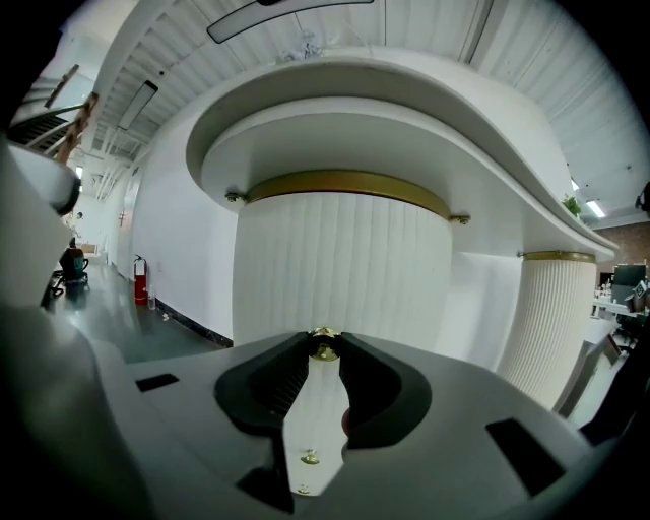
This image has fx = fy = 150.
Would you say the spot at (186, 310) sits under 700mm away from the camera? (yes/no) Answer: no
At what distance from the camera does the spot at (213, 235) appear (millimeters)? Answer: Roughly 828mm.
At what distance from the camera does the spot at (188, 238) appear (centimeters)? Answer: Approximately 89cm.
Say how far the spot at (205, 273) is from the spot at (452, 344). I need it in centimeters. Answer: Around 144cm.
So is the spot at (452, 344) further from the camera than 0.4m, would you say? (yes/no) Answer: yes
